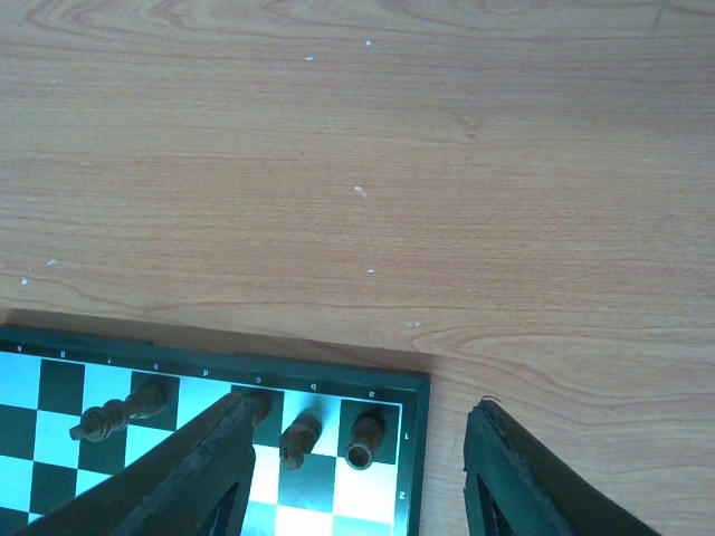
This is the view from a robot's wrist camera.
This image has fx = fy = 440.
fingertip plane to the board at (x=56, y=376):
13.4cm
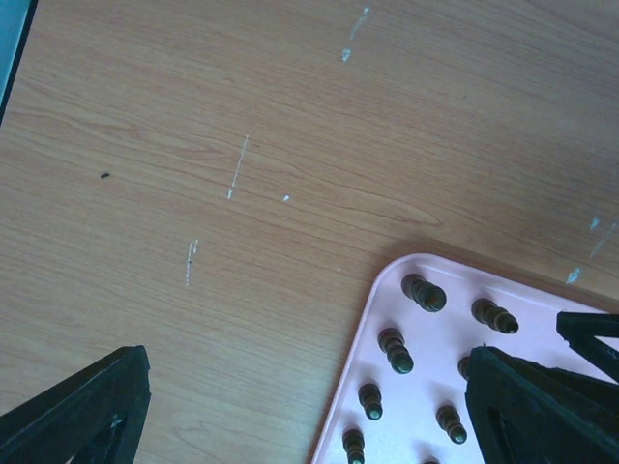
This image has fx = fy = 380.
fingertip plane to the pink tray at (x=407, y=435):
11.0cm
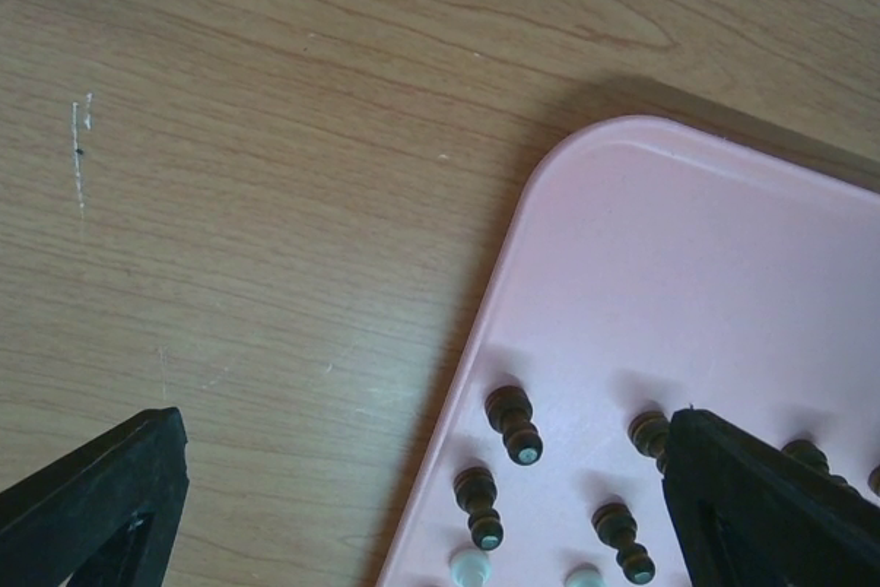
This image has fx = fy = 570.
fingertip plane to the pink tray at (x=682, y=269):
10.0cm
